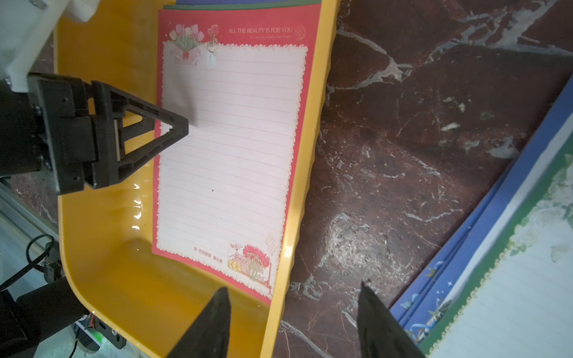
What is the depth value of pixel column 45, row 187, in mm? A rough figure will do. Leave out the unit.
391
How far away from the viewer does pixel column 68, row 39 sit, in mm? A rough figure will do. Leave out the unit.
207
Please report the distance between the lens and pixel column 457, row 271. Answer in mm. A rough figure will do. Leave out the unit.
168
